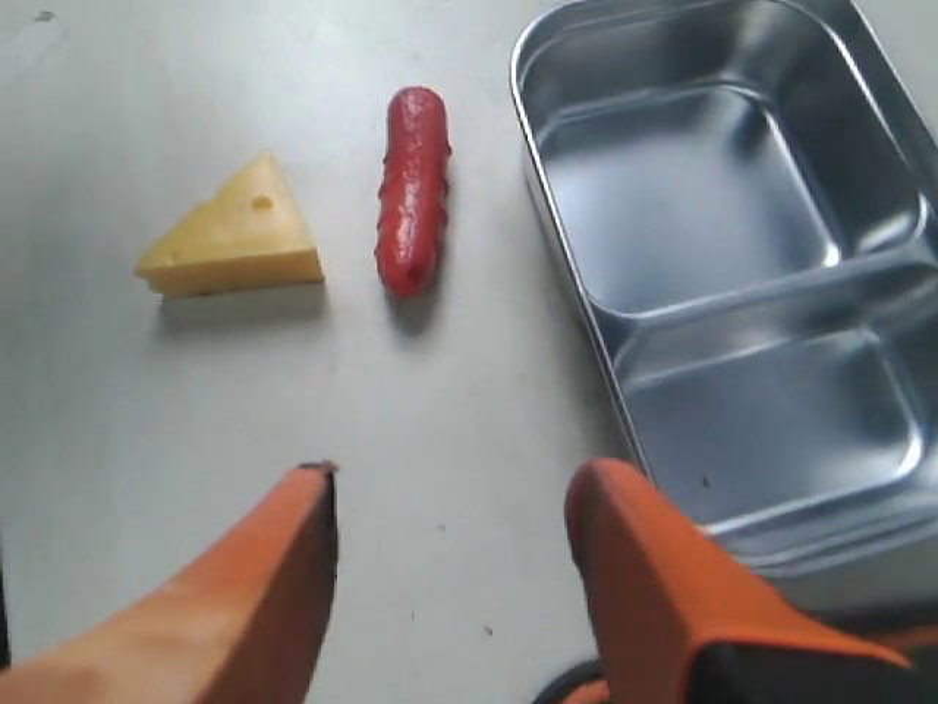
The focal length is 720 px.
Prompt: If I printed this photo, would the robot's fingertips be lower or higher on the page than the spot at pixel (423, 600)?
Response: higher

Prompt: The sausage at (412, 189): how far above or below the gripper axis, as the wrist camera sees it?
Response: up 1.8 cm

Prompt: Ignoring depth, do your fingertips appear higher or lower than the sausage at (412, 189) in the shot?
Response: lower

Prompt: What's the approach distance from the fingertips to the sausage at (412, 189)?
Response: 20.2 cm

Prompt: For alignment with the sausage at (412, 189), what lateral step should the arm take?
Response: left 2.0 cm

